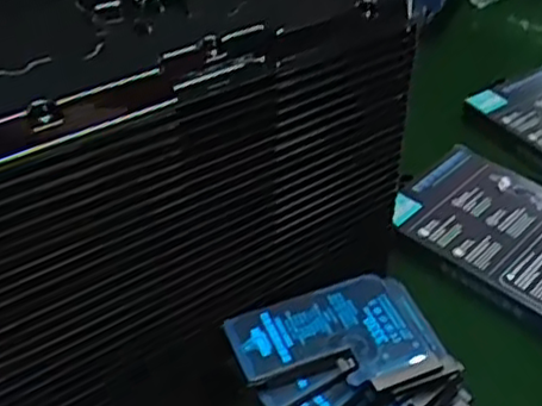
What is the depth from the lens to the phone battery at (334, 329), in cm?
33.9
